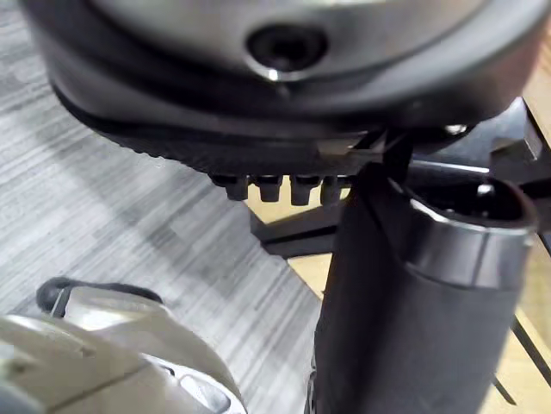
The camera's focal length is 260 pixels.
Depth comparison between the spot at (165, 25) and the spot at (268, 288): which is farther?
Farther: the spot at (268, 288)
Depth reading at the spot at (44, 138)? [millimetres]
The camera is 505mm from the spot at (44, 138).
Farther one, the spot at (93, 257) or the spot at (365, 291)?
The spot at (93, 257), I'd say.
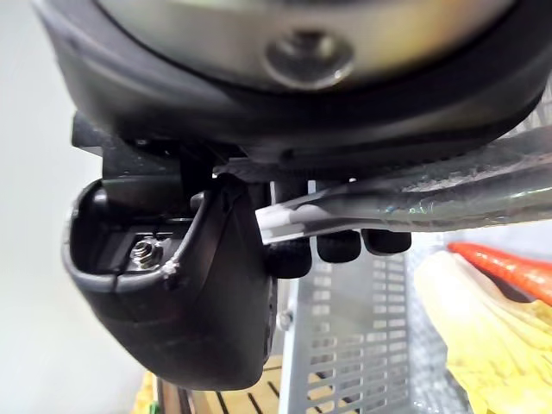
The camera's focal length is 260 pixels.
Depth comparison between the spot at (174, 224) and the spot at (404, 236): which is farther?
Farther: the spot at (404, 236)
Depth reading at the spot at (321, 286)? [millimetres]
The camera is 233mm from the spot at (321, 286).
Farther one, the spot at (300, 337) or the spot at (260, 84)?
The spot at (300, 337), I'd say.
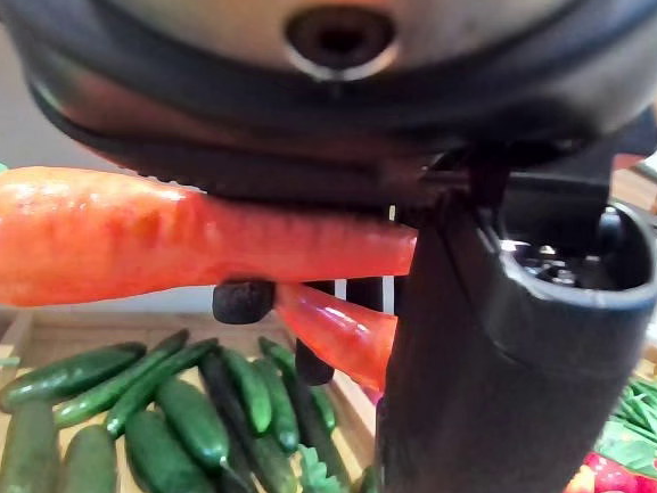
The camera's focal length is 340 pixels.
Depth comparison between the spot at (115, 262) and the spot at (605, 80): which is farther?
Farther: the spot at (115, 262)
Depth reading at the spot at (626, 195)? [millimetres]
The camera is 656mm from the spot at (626, 195).
Farther one, the spot at (435, 457) or the spot at (23, 387)?
The spot at (23, 387), I'd say.
